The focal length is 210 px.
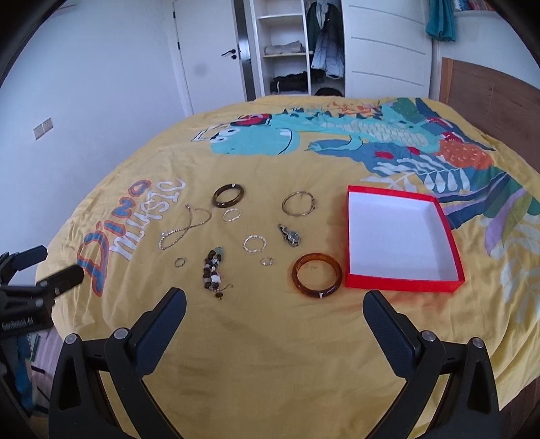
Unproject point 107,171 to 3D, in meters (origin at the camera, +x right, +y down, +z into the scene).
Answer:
(-1.434, -0.504, 1.299)

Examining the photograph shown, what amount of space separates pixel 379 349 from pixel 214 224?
362 millimetres

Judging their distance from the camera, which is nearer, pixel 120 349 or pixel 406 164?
pixel 120 349

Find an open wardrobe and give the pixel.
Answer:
[290, 51]

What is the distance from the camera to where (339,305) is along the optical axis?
0.880 ft

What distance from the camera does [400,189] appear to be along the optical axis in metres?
0.417

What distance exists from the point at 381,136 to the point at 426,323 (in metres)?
0.645

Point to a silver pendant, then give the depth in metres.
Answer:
(290, 235), 0.371 metres

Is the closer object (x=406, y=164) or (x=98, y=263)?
(x=98, y=263)

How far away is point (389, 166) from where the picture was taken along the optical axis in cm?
49.0

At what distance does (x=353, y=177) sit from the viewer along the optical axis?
462 millimetres

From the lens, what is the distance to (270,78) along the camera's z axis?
1.493m

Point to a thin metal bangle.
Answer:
(299,203)

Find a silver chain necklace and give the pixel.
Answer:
[186,226]

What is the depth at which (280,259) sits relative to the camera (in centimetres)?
33.6

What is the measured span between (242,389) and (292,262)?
0.206m

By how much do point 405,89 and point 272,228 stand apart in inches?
66.27

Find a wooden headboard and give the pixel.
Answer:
(489,91)

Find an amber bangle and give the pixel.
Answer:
(317, 275)

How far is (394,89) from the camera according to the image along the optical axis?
1.147 m

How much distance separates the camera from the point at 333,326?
0.248 m

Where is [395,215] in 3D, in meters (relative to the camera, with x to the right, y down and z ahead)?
(0.241, -0.030, 0.367)

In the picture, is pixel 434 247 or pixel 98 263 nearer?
pixel 434 247
